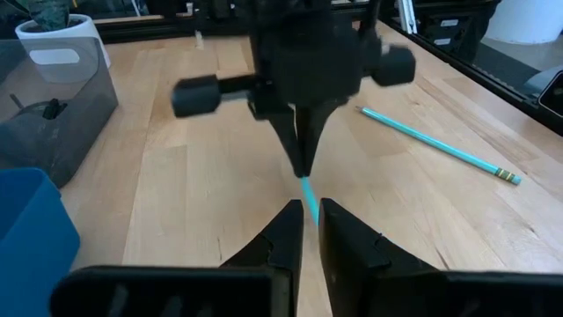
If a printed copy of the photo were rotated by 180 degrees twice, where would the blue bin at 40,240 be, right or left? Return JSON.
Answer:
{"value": "left"}
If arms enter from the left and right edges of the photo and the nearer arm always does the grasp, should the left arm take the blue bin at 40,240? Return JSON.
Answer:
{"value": "yes"}
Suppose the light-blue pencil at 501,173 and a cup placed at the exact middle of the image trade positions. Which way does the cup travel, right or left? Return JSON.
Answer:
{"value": "right"}
